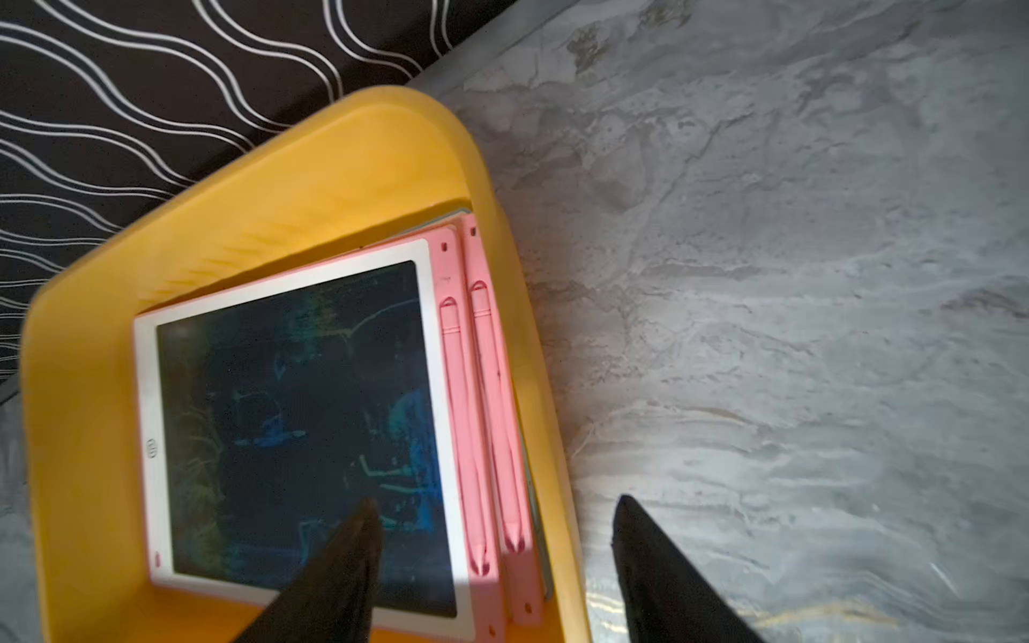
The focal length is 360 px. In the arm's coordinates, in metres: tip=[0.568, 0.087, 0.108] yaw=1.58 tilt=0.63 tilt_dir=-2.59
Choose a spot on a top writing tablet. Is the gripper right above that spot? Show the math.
Top writing tablet: at (289, 418)
Spot straight below the gripper: (567, 437)
Offset right in the image ≈ -0.157 m
Offset up in the image ≈ 0.001 m
Image right, in the arm's axes = (cos(yaw), sin(yaw)) = (cos(1.58), sin(1.58)) = (-0.009, 1.000)
Image up, in the arm's axes = (-sin(yaw), cos(yaw)) = (-1.000, -0.009)
Move = offset right × image right + offset up × image up = -0.157 × (-0.009, 1.000) + 0.001 × (-1.000, -0.009) = (0.000, -0.157) m
Target = tip + move = (0.568, 0.087) + (0.000, -0.157) = (0.568, -0.070) m
Length of the move = √(0.000² + (-0.157)²) = 0.157 m
Lined up (within 0.02 m)? 0.157 ≥ 0.02, so no
